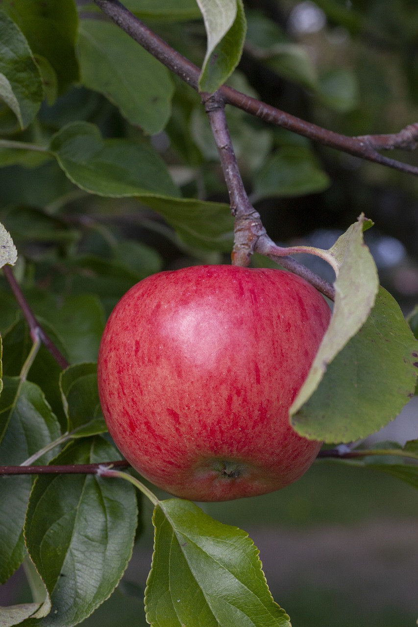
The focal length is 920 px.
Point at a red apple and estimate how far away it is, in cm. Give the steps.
Position in the image: (210, 378)
Edges: (188, 498), (235, 267)
Size in pixels = √((235 - 188)² + (498 - 267)²) = 236 px
Real size ≈ 8.2 cm
Depth = focal length · real size / size in pixels = 920 · 8.2 / 236 = 32.0 cm
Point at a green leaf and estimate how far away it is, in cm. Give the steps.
Position in the image: (344, 308)
Edges: (299, 432), (366, 221)
Size in pixels = √((366 - 299)² + (432 - 221)²) = 221 px
Real size ≈ 6.5 cm
Depth = focal length · real size / size in pixels = 920 · 6.5 / 221 = 27.1 cm
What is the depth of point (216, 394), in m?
0.309
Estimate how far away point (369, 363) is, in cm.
29.8
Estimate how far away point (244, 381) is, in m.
0.309
